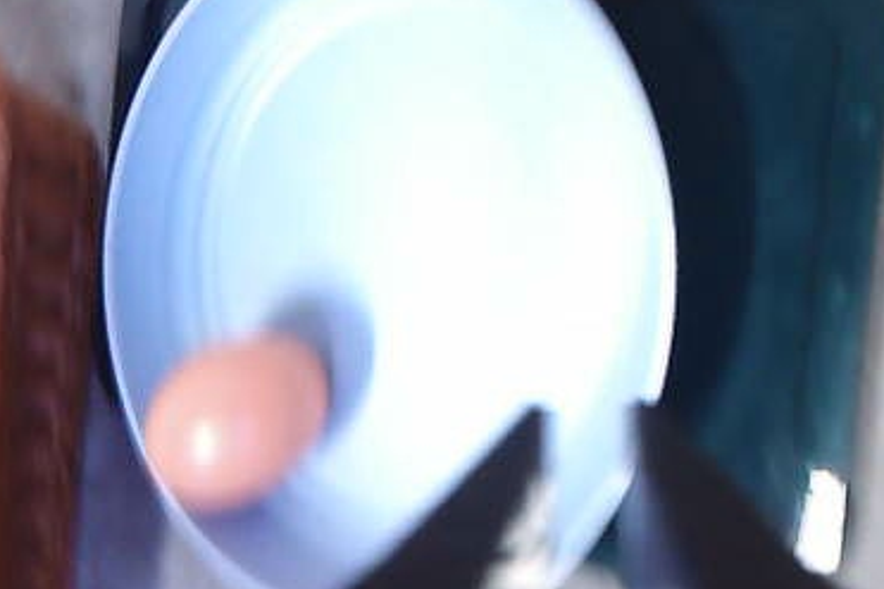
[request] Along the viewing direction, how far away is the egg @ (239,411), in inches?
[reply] 11.5 in.
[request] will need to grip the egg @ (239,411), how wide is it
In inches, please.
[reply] 2.1 in.
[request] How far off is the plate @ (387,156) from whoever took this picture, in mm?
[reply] 310 mm.
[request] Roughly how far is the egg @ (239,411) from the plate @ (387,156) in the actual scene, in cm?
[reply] 8.0 cm.
